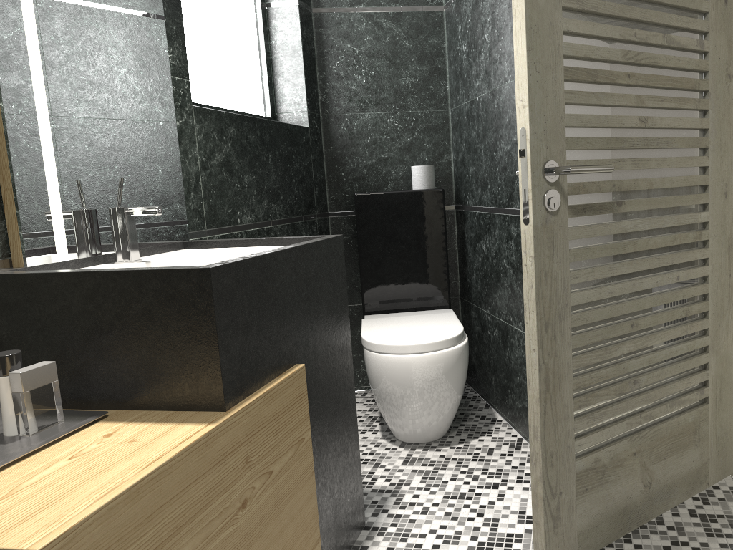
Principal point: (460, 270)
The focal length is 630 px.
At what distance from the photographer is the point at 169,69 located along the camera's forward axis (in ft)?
6.99

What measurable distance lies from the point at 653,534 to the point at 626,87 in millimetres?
1477

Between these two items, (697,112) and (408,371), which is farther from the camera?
(408,371)

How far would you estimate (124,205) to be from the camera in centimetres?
190

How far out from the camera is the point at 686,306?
87.3 inches

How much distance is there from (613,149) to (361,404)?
7.19ft

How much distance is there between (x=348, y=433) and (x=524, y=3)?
145 cm

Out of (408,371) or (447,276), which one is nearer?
(408,371)

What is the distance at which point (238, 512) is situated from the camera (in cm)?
138

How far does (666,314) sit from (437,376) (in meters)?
1.03

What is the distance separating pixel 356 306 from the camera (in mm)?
3695

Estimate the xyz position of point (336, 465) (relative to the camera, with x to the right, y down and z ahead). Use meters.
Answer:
(-0.40, 0.62, 2.00)

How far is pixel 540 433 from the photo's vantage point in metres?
1.83

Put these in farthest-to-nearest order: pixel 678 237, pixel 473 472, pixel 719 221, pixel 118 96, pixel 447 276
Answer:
1. pixel 447 276
2. pixel 473 472
3. pixel 719 221
4. pixel 678 237
5. pixel 118 96

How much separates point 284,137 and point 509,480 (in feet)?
6.30

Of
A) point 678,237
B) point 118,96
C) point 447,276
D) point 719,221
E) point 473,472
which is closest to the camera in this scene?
point 118,96

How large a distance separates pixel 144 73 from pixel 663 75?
1678mm

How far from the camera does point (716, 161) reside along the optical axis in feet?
7.40

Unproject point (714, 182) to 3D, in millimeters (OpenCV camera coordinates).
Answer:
(919, -315, 2259)

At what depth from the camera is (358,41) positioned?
3.50 metres

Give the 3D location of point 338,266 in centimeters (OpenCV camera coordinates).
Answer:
(-40, -1, 207)

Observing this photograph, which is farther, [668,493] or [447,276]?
[447,276]

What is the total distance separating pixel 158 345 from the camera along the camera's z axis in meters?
1.39
